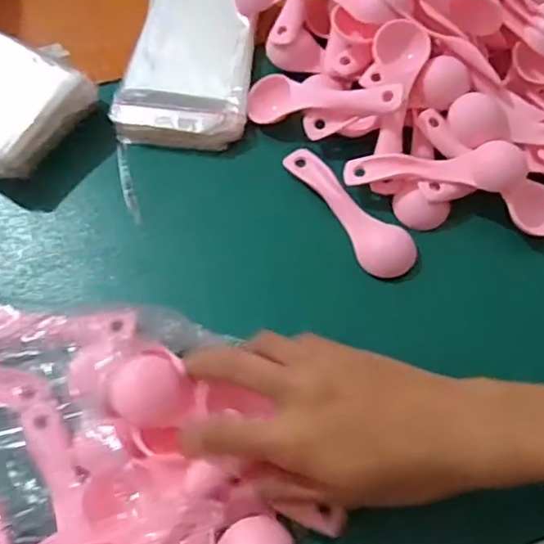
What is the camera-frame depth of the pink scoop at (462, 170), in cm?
38.3
